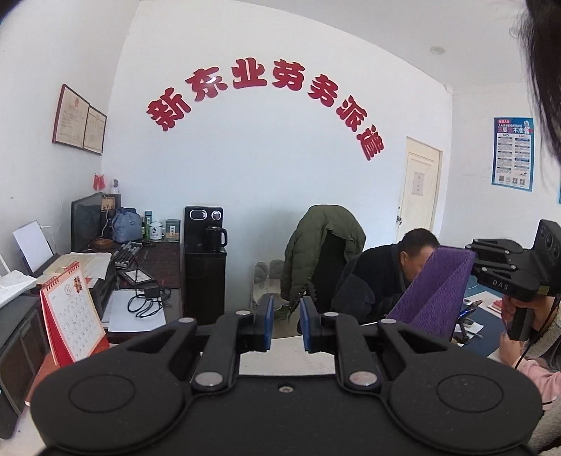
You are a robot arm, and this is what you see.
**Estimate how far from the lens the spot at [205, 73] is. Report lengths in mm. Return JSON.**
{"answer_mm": 1721}

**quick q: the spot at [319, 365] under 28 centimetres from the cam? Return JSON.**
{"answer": false}

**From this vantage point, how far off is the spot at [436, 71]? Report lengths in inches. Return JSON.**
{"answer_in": 92.9}

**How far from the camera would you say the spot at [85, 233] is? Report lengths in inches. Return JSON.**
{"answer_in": 46.2}

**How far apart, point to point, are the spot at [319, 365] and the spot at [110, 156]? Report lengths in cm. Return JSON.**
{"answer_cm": 202.5}

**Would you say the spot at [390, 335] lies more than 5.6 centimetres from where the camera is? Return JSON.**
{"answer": true}

